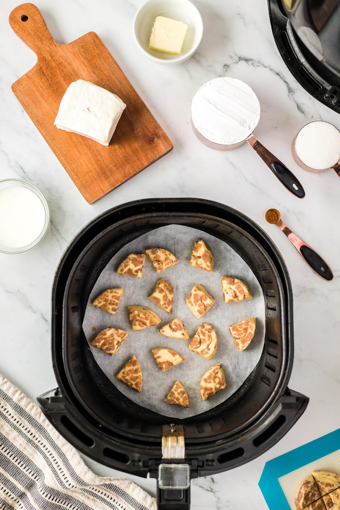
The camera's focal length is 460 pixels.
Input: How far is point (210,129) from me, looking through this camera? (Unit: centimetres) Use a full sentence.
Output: The camera sees point (210,129) at a depth of 51.7 centimeters.
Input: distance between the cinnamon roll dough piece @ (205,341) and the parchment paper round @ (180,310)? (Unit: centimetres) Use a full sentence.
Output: The distance of the cinnamon roll dough piece @ (205,341) from the parchment paper round @ (180,310) is about 4.6 centimeters.
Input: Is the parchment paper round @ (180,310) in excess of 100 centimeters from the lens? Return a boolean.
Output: False
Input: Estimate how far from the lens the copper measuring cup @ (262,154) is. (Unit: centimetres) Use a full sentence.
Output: From the lens, the copper measuring cup @ (262,154) is about 53.0 centimeters away.
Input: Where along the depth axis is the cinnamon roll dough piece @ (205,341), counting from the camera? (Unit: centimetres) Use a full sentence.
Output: From where the picture was taken, the cinnamon roll dough piece @ (205,341) is about 53.0 centimeters away.
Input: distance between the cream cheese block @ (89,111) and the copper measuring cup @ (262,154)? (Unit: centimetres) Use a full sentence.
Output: Going straight from the cream cheese block @ (89,111) to the copper measuring cup @ (262,154) covers 20.1 centimeters.
